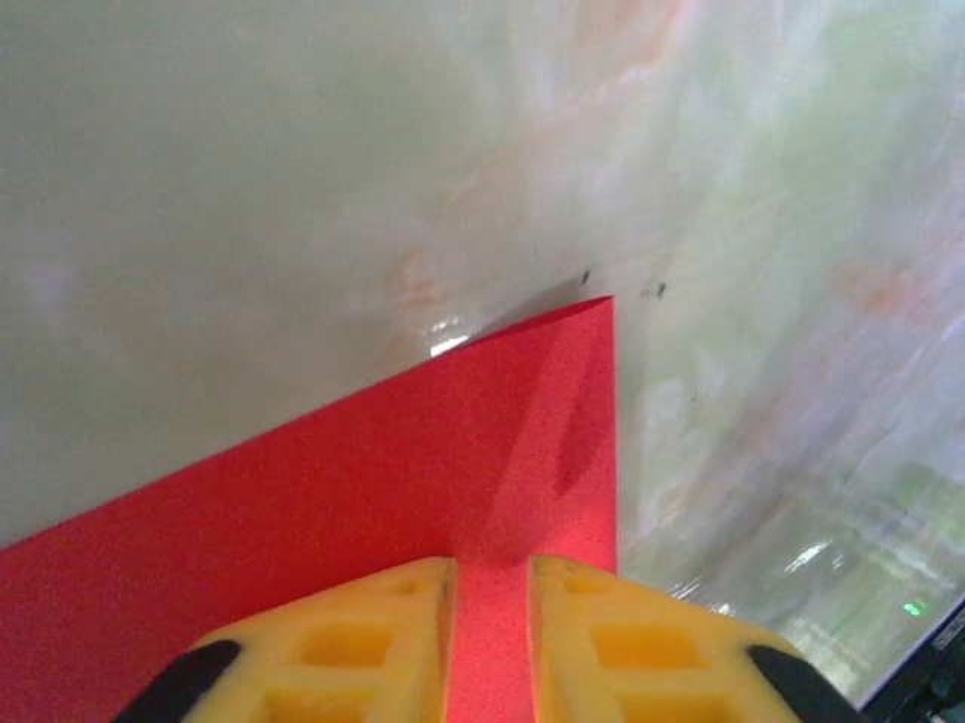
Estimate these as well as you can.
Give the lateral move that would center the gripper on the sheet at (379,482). left by 1.4 cm
